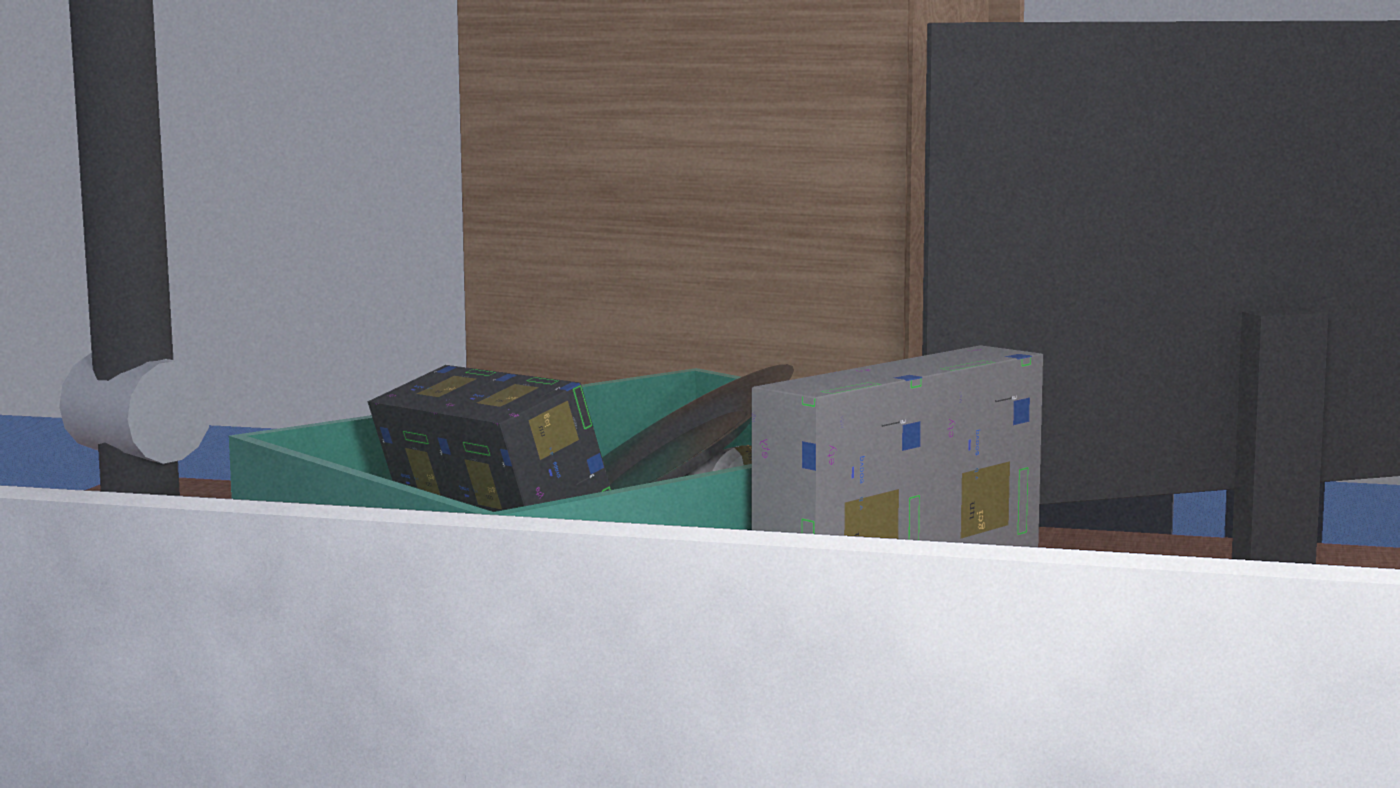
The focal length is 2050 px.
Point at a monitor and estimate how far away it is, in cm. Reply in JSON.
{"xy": [1178, 251], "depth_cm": 145.2}
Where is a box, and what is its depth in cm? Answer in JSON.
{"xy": [490, 438], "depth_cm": 123.4}
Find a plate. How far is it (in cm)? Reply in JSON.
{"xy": [689, 433], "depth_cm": 143.6}
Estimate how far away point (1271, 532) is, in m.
1.483
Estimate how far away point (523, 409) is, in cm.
123.3
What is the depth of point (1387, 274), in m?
1.507
